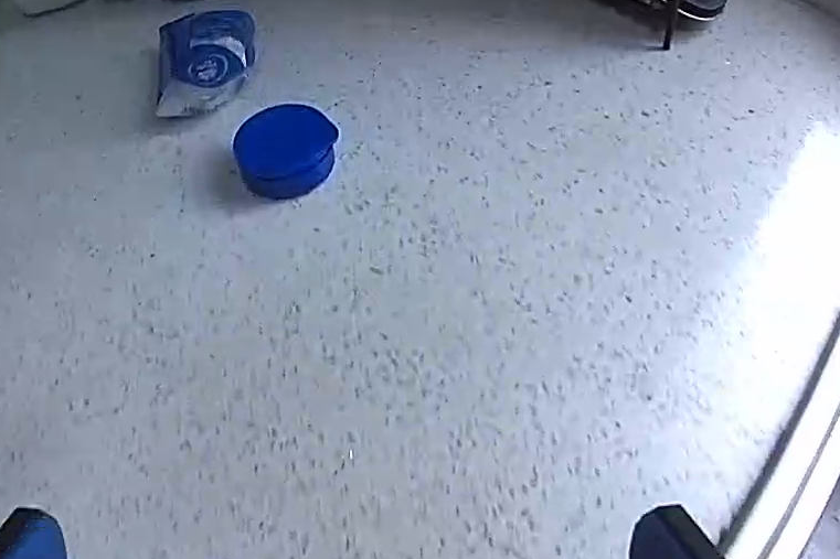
A gripper closing on the blue cap needs an opening of about four centimetres.
Measured from the camera, the blue cap is twenty-seven centimetres away.
